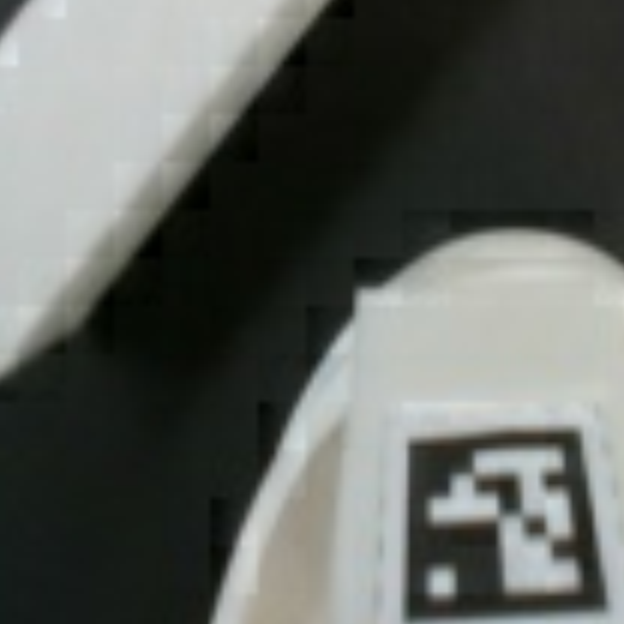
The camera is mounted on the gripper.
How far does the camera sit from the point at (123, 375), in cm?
Roughly 17.1 centimeters

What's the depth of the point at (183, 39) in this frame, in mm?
Roughly 133 millimeters

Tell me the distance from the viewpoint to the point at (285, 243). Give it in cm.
Roughly 16.5 centimeters

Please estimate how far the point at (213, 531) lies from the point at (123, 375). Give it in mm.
Roughly 22 millimeters

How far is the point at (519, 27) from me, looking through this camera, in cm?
Roughly 15.6 centimeters

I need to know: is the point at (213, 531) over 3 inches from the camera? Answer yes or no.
Yes

